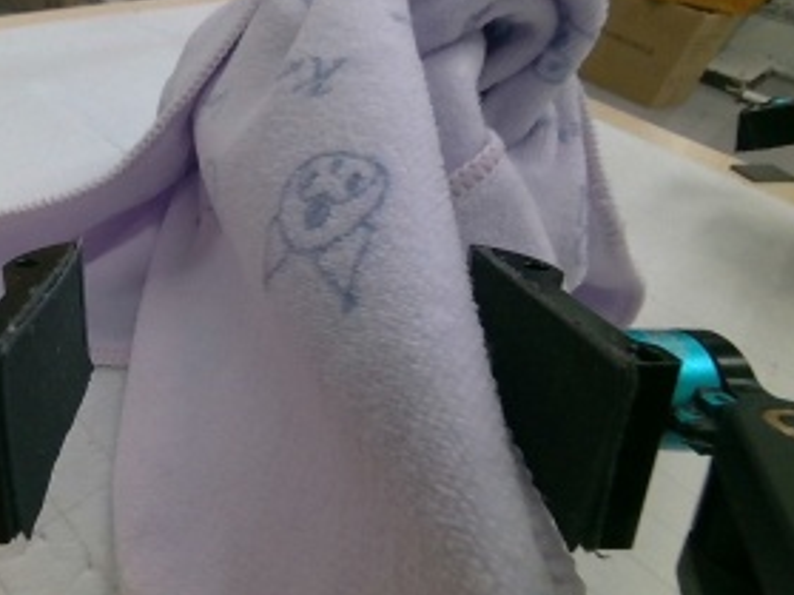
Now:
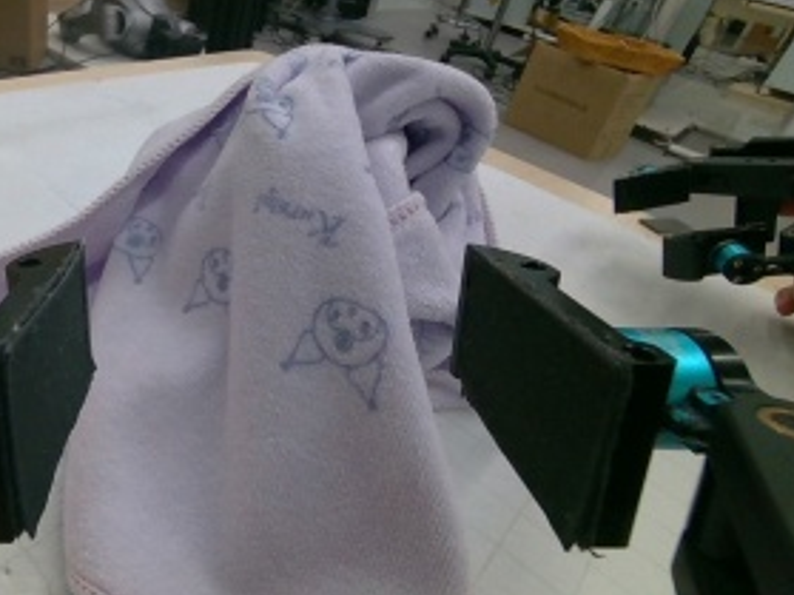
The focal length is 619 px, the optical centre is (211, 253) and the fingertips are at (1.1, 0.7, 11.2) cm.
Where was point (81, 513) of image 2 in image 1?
[132, 500]
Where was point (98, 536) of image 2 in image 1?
[145, 528]
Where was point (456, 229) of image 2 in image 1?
[544, 153]
